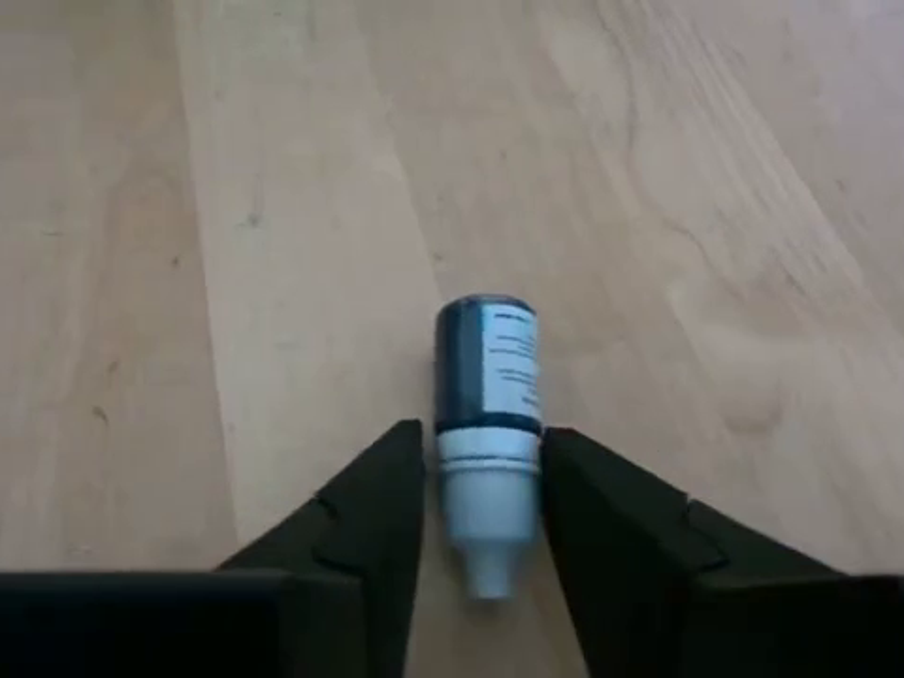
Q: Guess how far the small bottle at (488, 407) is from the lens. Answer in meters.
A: 0.098 meters
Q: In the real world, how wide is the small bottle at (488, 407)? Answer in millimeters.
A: 17 millimeters
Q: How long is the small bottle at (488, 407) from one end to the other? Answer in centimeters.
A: 4.9 centimeters
